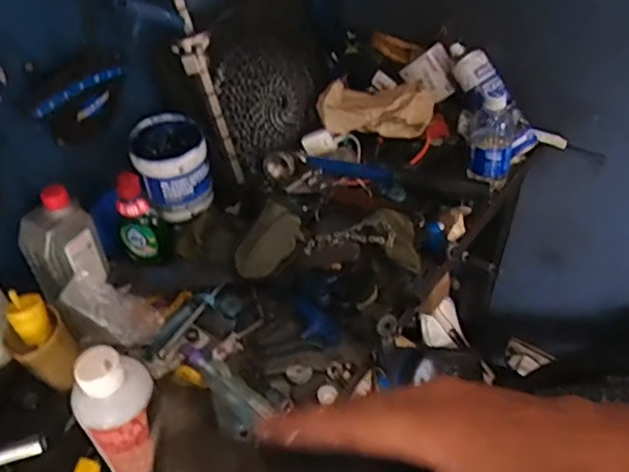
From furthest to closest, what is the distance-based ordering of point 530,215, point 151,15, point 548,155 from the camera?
point 530,215
point 548,155
point 151,15

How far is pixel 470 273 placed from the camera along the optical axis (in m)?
1.306

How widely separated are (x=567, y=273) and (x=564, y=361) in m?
0.232

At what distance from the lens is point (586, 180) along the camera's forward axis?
3.323 ft

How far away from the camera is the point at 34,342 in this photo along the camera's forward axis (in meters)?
0.669

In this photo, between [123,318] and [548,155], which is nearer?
[123,318]

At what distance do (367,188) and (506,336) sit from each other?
2.147 feet

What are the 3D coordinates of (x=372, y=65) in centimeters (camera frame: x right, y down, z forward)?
(10.5, -30.8, 104.4)

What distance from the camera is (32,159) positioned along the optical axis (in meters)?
0.698

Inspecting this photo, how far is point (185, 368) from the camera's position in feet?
2.230

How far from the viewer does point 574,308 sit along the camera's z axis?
1.201 metres

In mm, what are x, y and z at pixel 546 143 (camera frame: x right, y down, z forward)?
(392, -156, 976)

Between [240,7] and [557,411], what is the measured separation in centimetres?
75.7

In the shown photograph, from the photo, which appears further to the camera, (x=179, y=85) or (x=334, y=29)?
(x=334, y=29)

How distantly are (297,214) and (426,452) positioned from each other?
521mm

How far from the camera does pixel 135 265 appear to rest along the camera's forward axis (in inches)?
32.76

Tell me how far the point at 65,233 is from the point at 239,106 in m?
0.316

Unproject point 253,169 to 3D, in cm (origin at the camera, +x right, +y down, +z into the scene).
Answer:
(-9.8, -10.6, 92.6)

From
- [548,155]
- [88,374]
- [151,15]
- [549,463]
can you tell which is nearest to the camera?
[549,463]

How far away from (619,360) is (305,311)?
78.7cm

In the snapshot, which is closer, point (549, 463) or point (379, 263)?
point (549, 463)

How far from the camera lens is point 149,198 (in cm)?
77.9

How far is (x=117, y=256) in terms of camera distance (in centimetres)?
84.0
